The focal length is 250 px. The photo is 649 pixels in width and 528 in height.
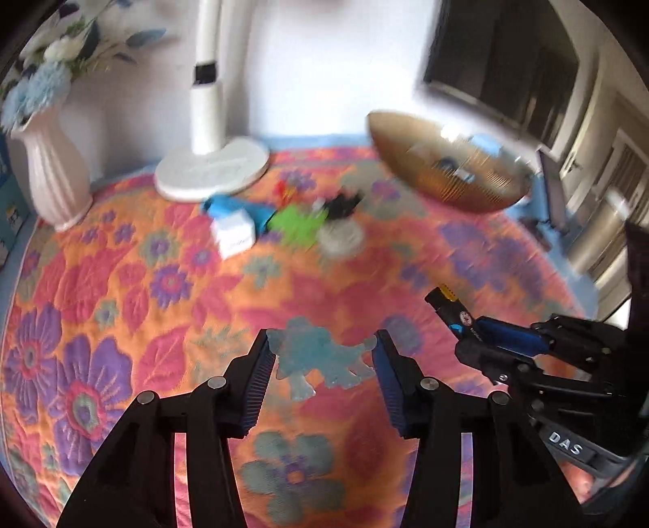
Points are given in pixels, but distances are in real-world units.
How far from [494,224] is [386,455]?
0.350 metres

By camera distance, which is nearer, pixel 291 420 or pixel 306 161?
pixel 291 420

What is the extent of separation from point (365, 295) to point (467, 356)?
3.79 inches

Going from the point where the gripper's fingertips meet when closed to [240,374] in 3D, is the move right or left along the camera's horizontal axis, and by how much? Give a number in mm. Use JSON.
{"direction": "left", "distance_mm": 30}

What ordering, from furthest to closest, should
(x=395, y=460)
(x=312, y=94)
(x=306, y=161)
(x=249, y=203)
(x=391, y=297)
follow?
1. (x=312, y=94)
2. (x=306, y=161)
3. (x=249, y=203)
4. (x=391, y=297)
5. (x=395, y=460)

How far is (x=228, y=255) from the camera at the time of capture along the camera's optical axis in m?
0.201

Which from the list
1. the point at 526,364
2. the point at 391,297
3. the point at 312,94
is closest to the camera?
the point at 526,364

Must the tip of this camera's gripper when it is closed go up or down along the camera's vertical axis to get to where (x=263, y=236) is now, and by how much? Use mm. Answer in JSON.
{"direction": "up", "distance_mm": 67}

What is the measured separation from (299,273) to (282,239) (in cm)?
4.1

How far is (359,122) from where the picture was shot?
445 millimetres

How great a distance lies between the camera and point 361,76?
36.2cm

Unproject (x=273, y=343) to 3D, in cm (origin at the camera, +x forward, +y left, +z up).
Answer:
(11.8, 2.3, -3.6)

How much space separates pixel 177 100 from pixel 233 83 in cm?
9.4

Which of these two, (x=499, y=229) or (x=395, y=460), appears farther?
(x=499, y=229)

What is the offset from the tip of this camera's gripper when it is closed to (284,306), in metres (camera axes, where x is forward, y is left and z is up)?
(0.051, 0.027, 0.009)

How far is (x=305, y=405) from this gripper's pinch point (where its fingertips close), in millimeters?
49

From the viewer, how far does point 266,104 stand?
1.143 feet

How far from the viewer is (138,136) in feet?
0.911

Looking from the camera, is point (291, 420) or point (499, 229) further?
point (499, 229)

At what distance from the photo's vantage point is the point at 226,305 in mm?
174

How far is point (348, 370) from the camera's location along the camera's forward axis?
0.378 feet

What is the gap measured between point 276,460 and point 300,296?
4.67 inches

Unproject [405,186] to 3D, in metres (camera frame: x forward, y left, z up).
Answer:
(0.326, -0.119, 0.120)

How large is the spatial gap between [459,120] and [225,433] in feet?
2.545

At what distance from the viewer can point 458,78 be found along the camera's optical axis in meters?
0.315

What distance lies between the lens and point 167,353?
0.465ft

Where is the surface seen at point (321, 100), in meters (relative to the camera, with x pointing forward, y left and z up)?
(0.381, 0.000, 0.311)
